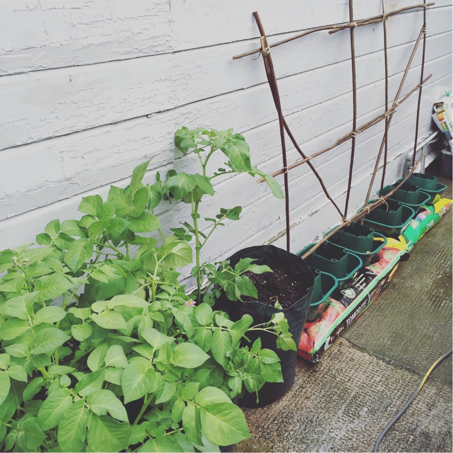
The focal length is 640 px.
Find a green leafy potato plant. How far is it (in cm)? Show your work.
Location: (205, 187)
Edges: (207, 129), (231, 299)
Size in the image = sqrt((231 - 207)^2 + (299 - 129)^2) = 172 px
Physical size: about 52.7 cm
Depth = focal length * physical size / size in the image = 640 * 52.7 / 172 = 196.1 cm
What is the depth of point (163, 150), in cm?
205.0
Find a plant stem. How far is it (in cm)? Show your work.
Location: (197, 252)
Edges: (192, 194), (199, 303)
Size in the image = sqrt((199 - 192)^2 + (303 - 194)^2) = 109 px
Physical size: about 34.9 cm
Depth = focal length * physical size / size in the image = 640 * 34.9 / 109 = 204.9 cm
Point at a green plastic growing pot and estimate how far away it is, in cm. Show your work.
Location: (333, 262)
Edges: (303, 249), (356, 271)
Size in the image = sqrt((356 - 303)^2 + (271 - 249)^2) = 57 px
Physical size: about 24.9 cm
Depth = focal length * physical size / size in the image = 640 * 24.9 / 57 = 279.6 cm
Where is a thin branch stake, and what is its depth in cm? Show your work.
Location: (278, 108)
Edges: (256, 11), (289, 251)
Size in the image = sqrt((289 - 256)^2 + (251 - 11)^2) = 242 px
Physical size: about 83.5 cm
Depth = focal length * physical size / size in the image = 640 * 83.5 / 242 = 220.8 cm
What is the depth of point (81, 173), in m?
1.870
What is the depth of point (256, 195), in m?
2.469
